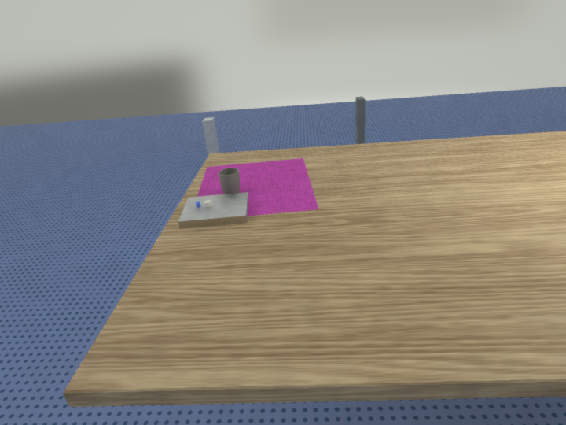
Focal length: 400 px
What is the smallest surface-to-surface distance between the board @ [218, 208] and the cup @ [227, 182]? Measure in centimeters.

2.4

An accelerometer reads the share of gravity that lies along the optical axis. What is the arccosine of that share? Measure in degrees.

63

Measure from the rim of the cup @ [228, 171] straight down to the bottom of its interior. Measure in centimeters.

5.3

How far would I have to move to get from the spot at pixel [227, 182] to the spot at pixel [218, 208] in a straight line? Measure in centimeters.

10.1

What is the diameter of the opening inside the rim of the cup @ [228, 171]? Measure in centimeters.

4.5

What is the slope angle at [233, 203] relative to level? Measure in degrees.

0

